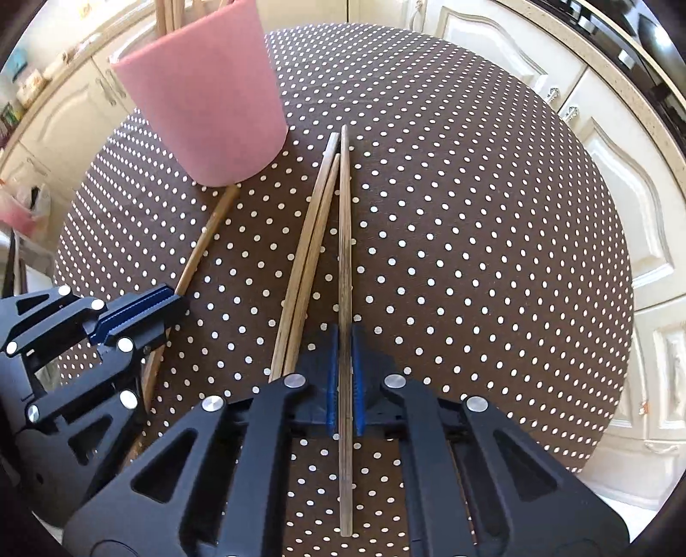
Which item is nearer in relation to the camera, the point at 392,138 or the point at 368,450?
the point at 368,450

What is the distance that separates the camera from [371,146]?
0.160 m

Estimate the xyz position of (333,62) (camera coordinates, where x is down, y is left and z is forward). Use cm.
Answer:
(-19.0, 1.1, 19.5)

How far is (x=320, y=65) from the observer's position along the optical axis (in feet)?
0.636

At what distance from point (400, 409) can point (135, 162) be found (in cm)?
26.0

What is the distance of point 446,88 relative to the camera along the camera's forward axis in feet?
0.606

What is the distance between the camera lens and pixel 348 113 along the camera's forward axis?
0.170 meters

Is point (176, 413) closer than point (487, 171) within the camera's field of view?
Yes

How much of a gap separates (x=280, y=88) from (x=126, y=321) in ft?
0.673

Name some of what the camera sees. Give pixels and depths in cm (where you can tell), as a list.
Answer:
- round table (472, 214): 14.5 cm
- pink cup (206, 103)

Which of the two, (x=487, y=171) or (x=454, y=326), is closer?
(x=454, y=326)

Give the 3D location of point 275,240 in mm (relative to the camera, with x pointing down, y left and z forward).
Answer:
(-13, 38, 141)

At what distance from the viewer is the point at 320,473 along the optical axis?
0.104 metres

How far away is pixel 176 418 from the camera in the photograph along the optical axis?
11.0 cm

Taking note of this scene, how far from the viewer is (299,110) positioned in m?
0.172

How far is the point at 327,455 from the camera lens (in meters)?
0.108

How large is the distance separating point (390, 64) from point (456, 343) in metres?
0.242

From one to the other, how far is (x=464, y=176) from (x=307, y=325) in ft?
0.439
